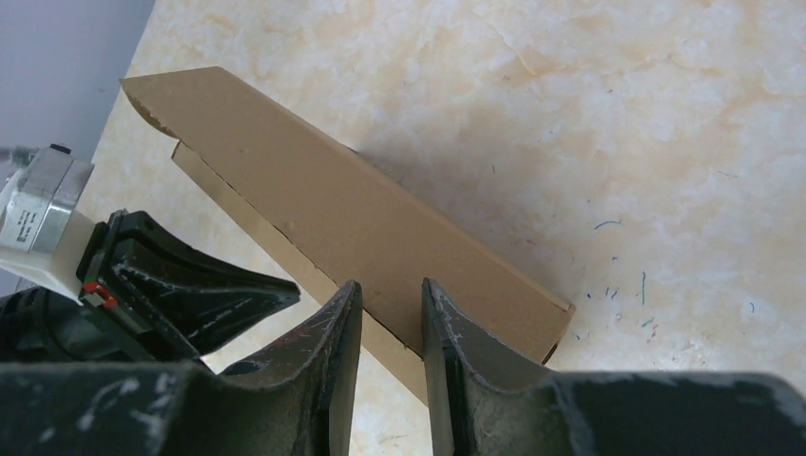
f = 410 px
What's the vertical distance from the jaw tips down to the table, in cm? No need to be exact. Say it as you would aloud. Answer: twenty-three centimetres
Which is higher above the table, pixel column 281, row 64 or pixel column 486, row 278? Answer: pixel column 486, row 278
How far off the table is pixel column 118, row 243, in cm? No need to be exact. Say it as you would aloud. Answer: twenty-one centimetres
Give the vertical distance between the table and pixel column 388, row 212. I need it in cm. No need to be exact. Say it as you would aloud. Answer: eighteen centimetres
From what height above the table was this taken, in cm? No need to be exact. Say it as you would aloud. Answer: thirty-six centimetres
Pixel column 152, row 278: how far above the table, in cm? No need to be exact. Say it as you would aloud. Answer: twenty centimetres
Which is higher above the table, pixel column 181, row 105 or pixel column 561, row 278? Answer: pixel column 181, row 105
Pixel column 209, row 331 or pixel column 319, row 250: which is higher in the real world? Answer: pixel column 319, row 250
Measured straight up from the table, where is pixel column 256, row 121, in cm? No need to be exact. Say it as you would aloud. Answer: nineteen centimetres
